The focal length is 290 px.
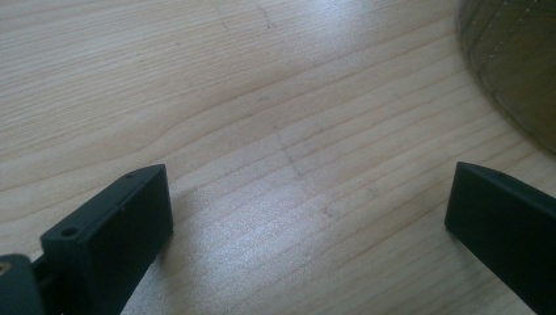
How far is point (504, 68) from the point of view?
0.111 meters

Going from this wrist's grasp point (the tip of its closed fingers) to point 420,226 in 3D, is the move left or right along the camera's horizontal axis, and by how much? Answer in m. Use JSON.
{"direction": "right", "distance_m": 0.039}

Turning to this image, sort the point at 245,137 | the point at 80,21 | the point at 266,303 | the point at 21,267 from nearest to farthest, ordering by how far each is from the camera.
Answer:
the point at 21,267 < the point at 266,303 < the point at 245,137 < the point at 80,21

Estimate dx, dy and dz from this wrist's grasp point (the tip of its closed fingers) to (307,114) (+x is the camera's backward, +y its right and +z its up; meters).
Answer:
(-0.003, 0.002, 0.025)

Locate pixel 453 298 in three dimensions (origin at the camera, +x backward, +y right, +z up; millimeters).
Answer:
(-88, 54, -44)

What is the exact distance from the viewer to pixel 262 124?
0.377 ft

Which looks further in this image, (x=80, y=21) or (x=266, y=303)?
(x=80, y=21)

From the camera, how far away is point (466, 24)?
12.9 centimetres

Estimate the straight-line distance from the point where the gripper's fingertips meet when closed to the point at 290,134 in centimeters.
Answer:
1.7

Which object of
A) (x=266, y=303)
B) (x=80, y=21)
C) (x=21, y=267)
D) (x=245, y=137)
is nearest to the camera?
(x=21, y=267)

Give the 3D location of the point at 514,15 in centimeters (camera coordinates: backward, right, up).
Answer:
(-10.2, 8.6, 5.2)

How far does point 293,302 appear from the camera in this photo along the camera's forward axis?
88 mm

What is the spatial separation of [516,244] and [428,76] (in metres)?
0.082

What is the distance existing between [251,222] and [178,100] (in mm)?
61

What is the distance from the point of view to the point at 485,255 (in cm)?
7.4

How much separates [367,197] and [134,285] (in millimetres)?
77

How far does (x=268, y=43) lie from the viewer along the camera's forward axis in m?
0.134

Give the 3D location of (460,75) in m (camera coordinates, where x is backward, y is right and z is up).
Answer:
(-0.125, 0.081, 0.037)

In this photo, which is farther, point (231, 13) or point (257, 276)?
point (231, 13)

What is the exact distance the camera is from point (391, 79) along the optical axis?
124 millimetres

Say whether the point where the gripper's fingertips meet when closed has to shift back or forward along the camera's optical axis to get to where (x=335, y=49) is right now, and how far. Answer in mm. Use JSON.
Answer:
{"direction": "forward", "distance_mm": 19}

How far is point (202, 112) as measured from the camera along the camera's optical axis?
117mm

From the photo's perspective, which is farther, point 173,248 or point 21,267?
point 173,248

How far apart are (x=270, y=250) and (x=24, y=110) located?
0.385ft

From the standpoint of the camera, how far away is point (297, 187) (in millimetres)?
104

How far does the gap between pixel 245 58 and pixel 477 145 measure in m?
0.103
